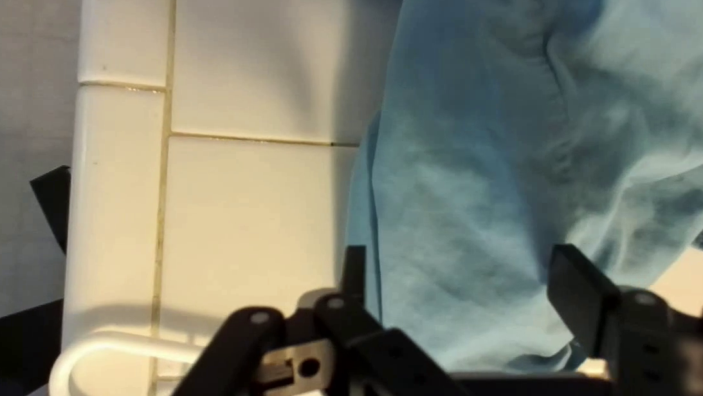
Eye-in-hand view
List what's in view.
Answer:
A blue cloth, white tiles, a white looped bar or wire, black gripper parts and some dark objects at the left edge.
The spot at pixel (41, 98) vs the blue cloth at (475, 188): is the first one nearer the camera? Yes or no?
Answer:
no
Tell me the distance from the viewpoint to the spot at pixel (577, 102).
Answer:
17.6 cm
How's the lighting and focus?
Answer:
Warm light with shadows, a bit soft.
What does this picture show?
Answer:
A blue cloth lies on a white tiled counter near its edge, with the black fingers of a gripper in the foreground.
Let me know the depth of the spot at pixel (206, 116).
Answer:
22.2 cm
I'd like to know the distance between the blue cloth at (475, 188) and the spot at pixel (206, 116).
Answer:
12.7 cm
